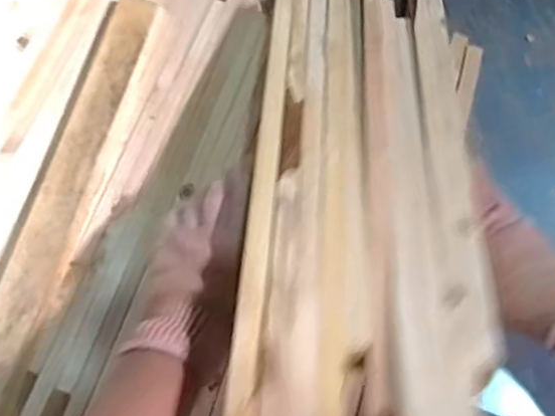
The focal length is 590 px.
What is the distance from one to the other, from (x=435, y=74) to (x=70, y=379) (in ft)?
1.494

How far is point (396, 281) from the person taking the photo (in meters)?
0.428

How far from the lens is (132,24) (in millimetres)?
690

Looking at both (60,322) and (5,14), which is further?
(5,14)

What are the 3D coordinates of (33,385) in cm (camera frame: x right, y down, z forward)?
(-22.1, 16.2, 58.7)

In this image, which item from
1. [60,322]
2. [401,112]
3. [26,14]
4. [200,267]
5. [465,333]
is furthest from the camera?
[26,14]

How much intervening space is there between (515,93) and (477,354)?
40.6 cm

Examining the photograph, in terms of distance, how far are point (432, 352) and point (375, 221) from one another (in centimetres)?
11.3

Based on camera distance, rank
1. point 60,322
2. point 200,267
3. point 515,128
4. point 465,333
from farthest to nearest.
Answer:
point 515,128
point 60,322
point 200,267
point 465,333

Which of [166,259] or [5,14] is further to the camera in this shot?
[5,14]

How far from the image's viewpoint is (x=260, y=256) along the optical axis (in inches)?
17.27

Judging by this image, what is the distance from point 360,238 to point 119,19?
422mm

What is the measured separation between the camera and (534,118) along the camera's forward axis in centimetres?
67.0

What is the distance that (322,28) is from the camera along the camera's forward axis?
604mm

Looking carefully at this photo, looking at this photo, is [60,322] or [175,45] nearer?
[60,322]

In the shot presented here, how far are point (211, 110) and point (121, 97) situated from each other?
0.098 meters

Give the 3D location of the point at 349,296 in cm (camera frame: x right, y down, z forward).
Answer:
(5.3, 6.4, 42.3)

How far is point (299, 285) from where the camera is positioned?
0.426m

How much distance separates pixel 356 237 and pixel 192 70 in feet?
1.107

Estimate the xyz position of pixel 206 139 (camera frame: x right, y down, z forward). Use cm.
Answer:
(-7.6, -7.7, 66.3)

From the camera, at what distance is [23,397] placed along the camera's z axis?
0.583 meters

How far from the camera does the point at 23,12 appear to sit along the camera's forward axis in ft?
2.451

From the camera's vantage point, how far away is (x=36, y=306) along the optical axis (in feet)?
1.975
